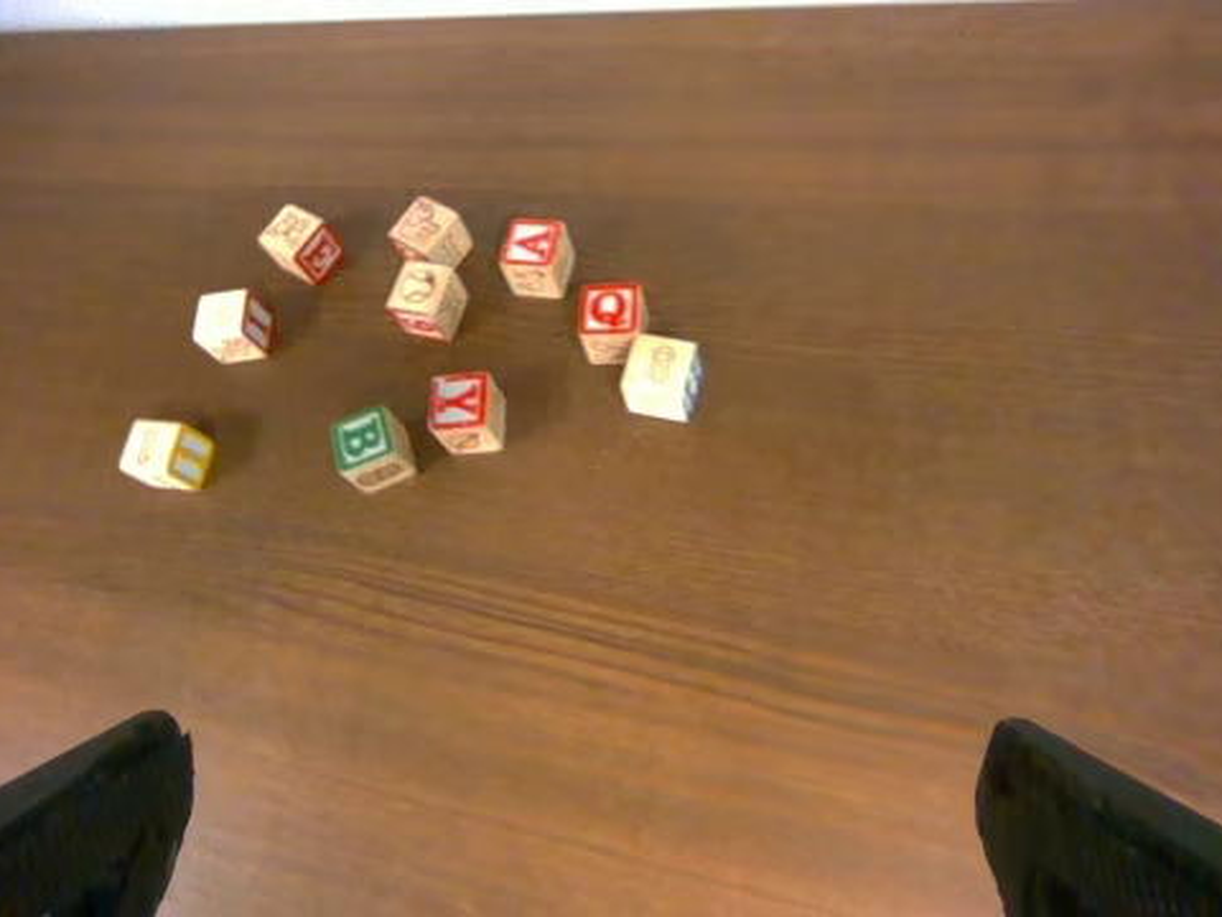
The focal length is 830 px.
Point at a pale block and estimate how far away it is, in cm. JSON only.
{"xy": [665, 357], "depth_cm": 40.7}
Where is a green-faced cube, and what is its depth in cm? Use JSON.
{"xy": [370, 434], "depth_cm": 42.3}
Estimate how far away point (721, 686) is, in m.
0.369
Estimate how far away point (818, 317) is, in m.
0.436
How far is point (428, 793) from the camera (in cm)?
37.5
